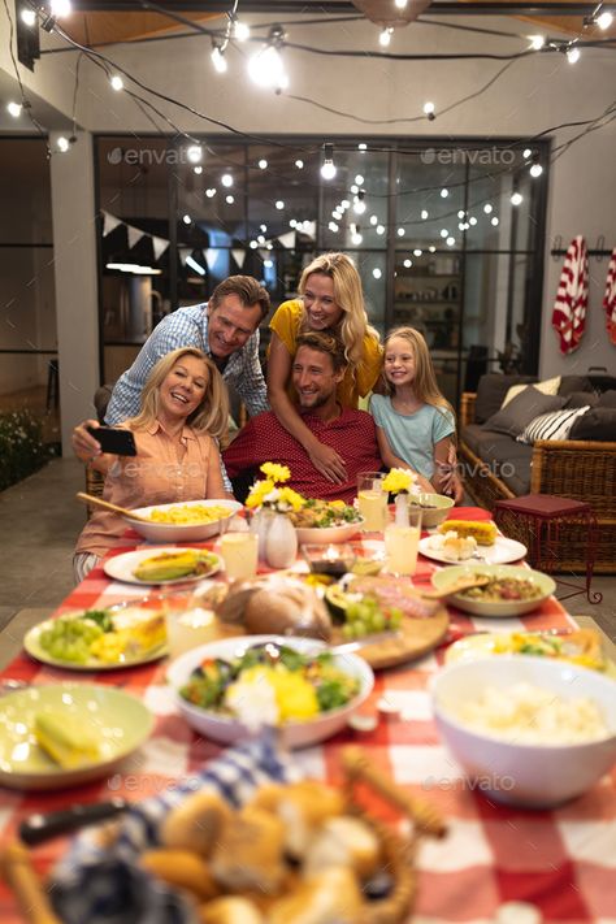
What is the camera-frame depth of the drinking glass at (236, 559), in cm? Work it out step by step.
Edges: (238, 531), (238, 580)
Actual span parallel to the image plane ≈ 9.8 cm
Span in pixels = 580 − 531 = 49 px
Focal length ≈ 850 px
Depth = focal length × actual span ÷ span in pixels = 850 × 9.8 ÷ 49 = 170.0 cm
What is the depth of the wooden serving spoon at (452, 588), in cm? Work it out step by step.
Edges: (424, 597), (488, 577)
Actual span parallel to the image plane ≈ 12.2 cm
Span in pixels = √((488 − 424)² + (597 − 577)²) = 67 px
Depth = focal length × actual span ÷ span in pixels = 850 × 12.2 ÷ 67 = 154.8 cm
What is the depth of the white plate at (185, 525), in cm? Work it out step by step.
Edges: (125, 521), (240, 510)
Actual span parallel to the image plane ≈ 28.5 cm
Span in pixels = √((240 − 125)² + (521 − 510)²) = 116 px
Depth = focal length × actual span ÷ span in pixels = 850 × 28.5 ÷ 116 = 208.8 cm
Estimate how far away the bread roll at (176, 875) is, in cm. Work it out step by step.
Edges: (146, 853), (219, 893)
Actual span parallel to the image plane ≈ 6.5 cm
Span in pixels = √((219 − 146)² + (893 − 853)²) = 83 px
Depth = focal length × actual span ÷ span in pixels = 850 × 6.5 ÷ 83 = 66.6 cm
